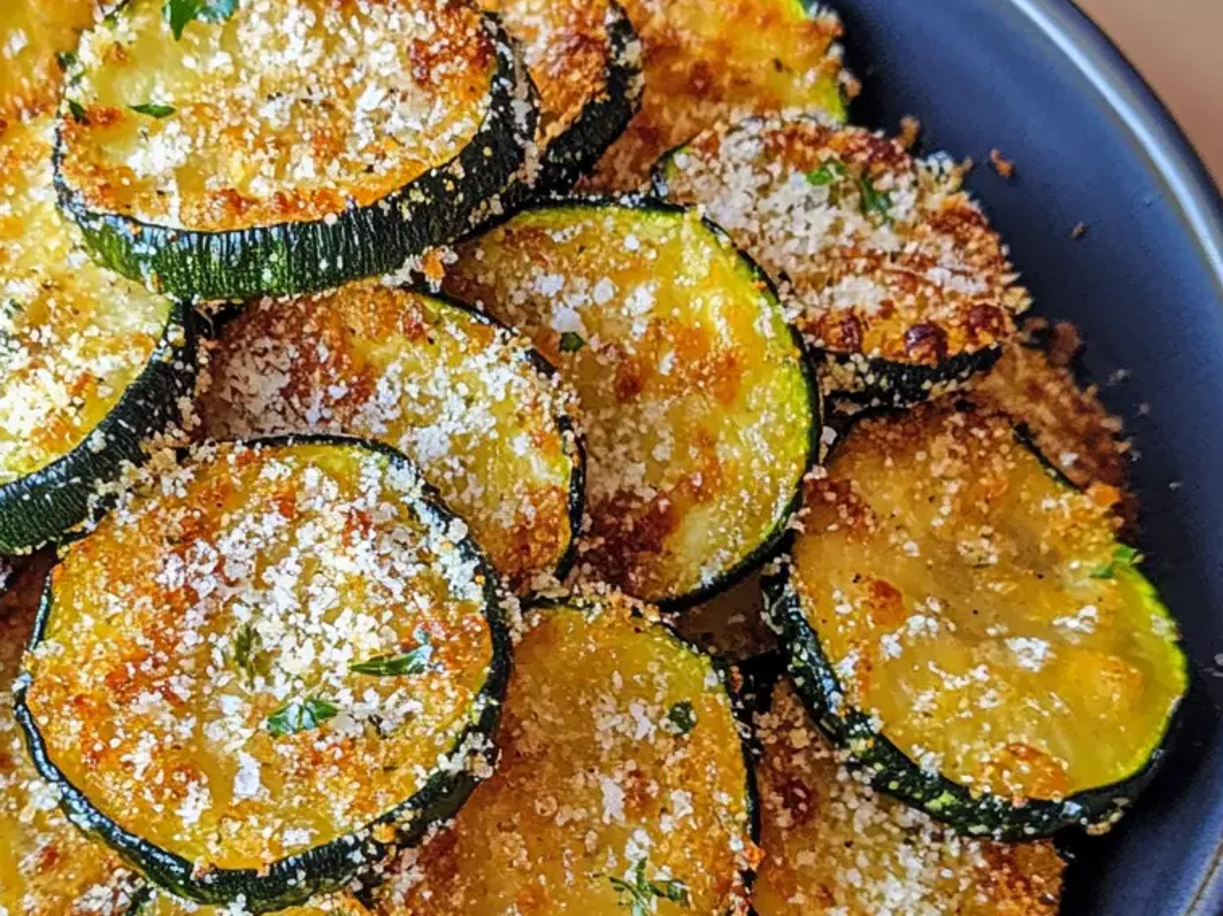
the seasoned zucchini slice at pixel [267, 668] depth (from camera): 243 mm
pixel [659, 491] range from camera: 259 mm
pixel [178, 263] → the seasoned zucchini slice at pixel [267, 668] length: 43 mm
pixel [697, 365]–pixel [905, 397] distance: 25 mm
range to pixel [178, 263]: 239 mm
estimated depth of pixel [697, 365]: 258 mm
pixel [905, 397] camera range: 262 mm
